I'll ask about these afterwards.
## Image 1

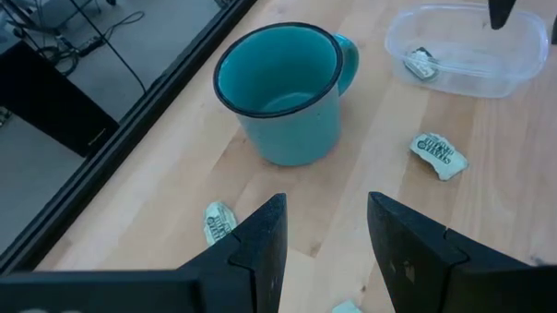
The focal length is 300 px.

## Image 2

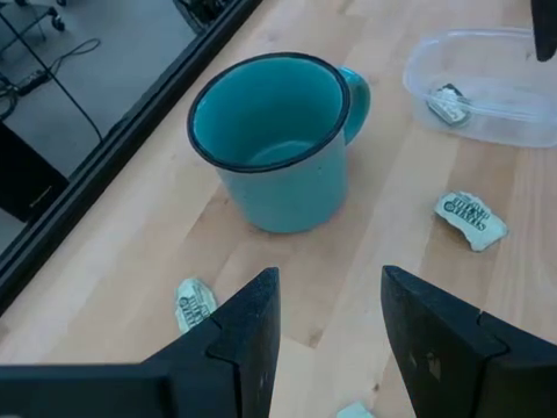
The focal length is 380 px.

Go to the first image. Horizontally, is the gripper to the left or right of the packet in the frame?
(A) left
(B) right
A
